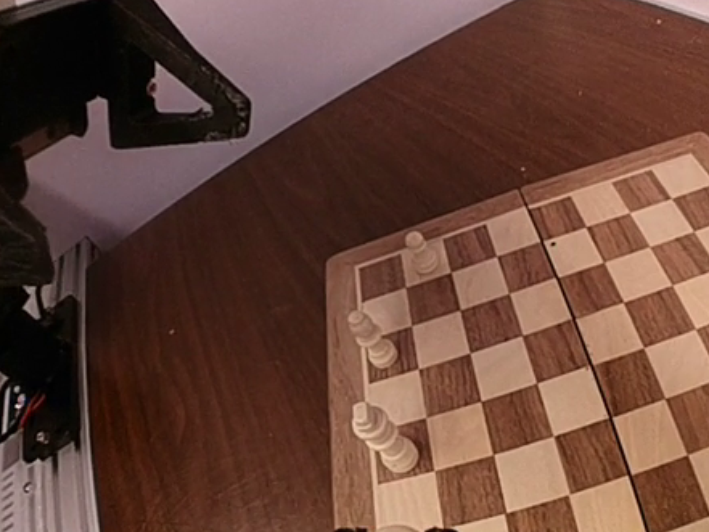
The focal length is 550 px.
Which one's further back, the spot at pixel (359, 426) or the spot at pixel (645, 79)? The spot at pixel (645, 79) sits farther back.
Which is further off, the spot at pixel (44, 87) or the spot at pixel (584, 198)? The spot at pixel (584, 198) is further away.
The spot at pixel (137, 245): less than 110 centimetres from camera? Yes.
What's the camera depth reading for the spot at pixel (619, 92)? Roughly 41.9 centimetres from the viewpoint.
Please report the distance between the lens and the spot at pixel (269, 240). Around 47.4 centimetres.
